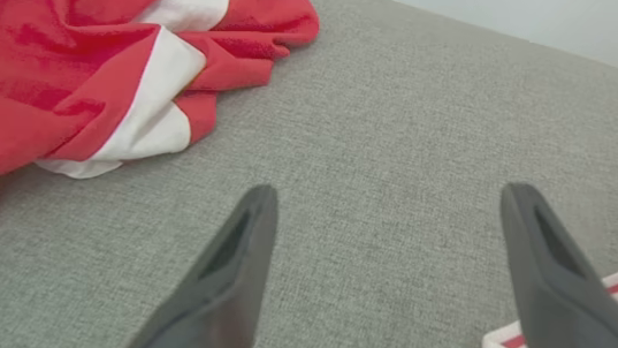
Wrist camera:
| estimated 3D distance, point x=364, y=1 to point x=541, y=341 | 38.7 centimeters. |
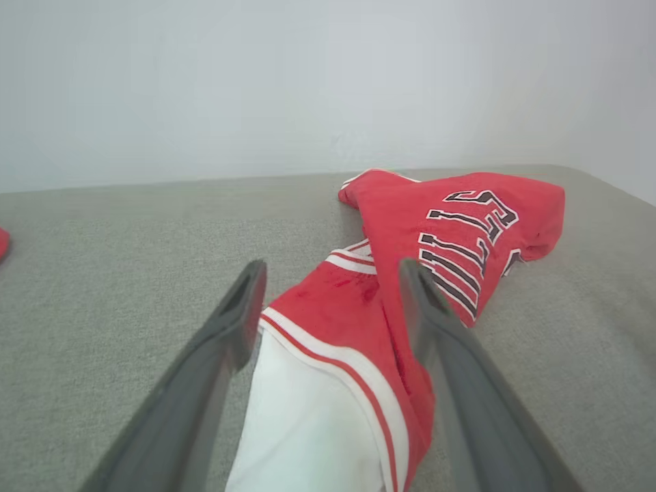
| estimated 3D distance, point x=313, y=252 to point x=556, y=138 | 78.2 centimeters. |
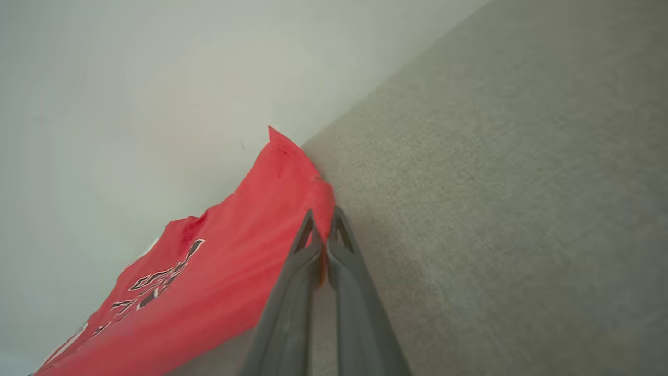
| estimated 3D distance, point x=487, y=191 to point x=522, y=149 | 3.4 centimeters. |
